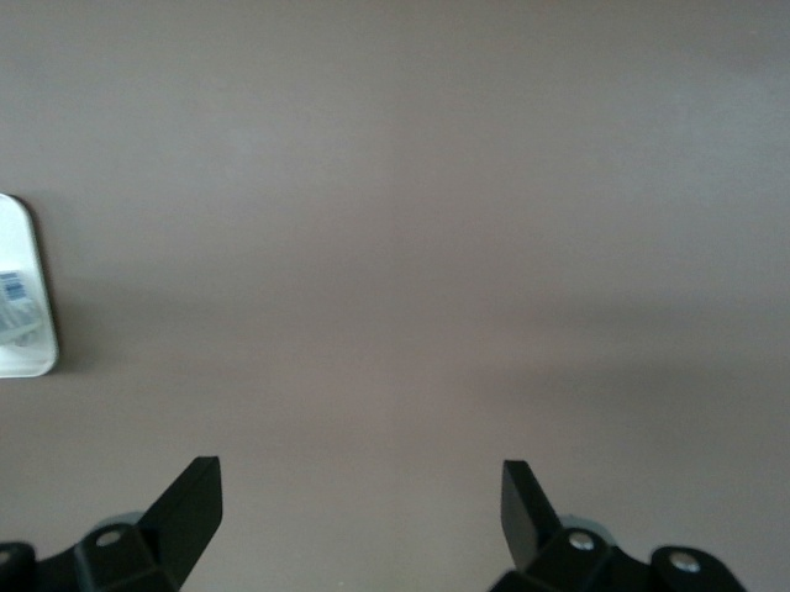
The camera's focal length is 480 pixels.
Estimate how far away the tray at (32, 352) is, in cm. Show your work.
Actual span ≈ 20.1 cm
Opposite edges: (29, 211), (29, 376)
Apparent span = 376 − 211 = 165 px
Distance from the camera = focal length × actual span / apparent span = 480 × 20.1 / 165 = 58.5 cm
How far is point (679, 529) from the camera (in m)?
0.581
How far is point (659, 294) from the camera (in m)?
0.525
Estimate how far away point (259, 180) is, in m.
0.526
